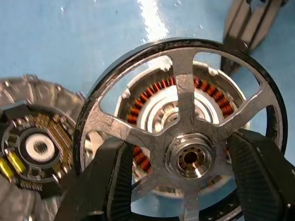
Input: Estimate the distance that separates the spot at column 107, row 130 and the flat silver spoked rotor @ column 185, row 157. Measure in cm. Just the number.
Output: 3.1
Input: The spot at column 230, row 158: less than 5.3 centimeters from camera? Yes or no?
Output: no
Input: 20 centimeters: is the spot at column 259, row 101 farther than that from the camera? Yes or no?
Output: no
